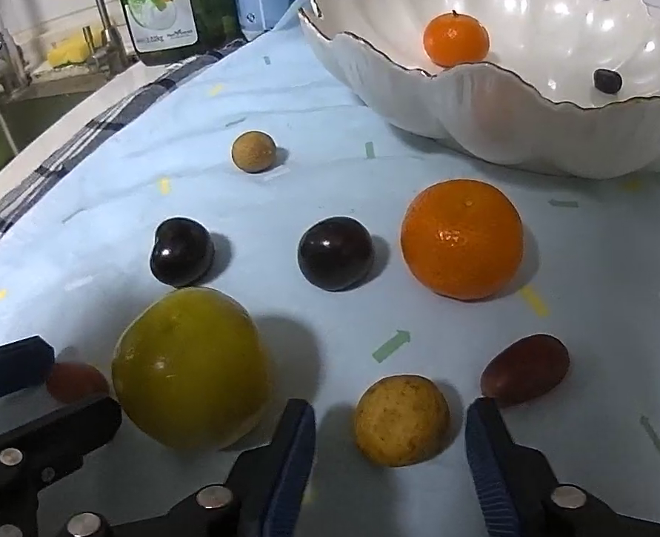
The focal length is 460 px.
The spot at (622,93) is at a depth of 25.3 cm.
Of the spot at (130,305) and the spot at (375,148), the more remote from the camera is the spot at (375,148).
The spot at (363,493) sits 11.9 cm from the camera.
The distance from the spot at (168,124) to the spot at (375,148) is 14.8 cm.
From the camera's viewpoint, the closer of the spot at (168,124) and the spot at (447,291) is the spot at (447,291).
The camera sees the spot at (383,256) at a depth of 18.2 cm.
